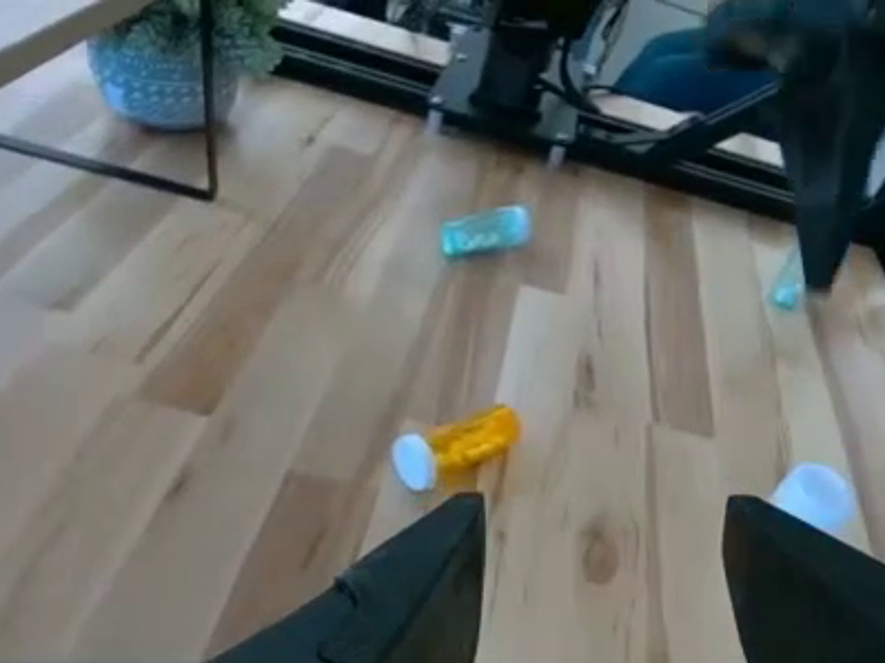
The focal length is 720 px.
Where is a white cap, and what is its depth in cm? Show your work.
Pixel: (411, 455)
Opposite edges: (405, 434), (424, 491)
Apparent span = √((424 − 405)² + (491 − 434)²) = 60 px
Physical span ≈ 2.8 cm
Depth = focal length × physical span ÷ apparent span = 720 × 2.8 ÷ 60 = 33.6 cm
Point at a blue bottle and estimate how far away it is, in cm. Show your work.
Pixel: (491, 231)
Opposite edges: (442, 238), (530, 223)
Apparent span = √((530 − 442)² + (238 − 223)²) = 89 px
Physical span ≈ 6.4 cm
Depth = focal length × physical span ÷ apparent span = 720 × 6.4 ÷ 89 = 51.8 cm
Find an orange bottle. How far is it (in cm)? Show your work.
Pixel: (466, 442)
Opposite edges: (396, 468), (517, 430)
Apparent span = √((517 − 396)² + (468 − 430)²) = 127 px
Physical span ≈ 6.5 cm
Depth = focal length × physical span ÷ apparent span = 720 × 6.5 ÷ 127 = 36.9 cm
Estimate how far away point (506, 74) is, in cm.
60.0
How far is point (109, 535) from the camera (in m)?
0.292
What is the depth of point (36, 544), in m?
0.282
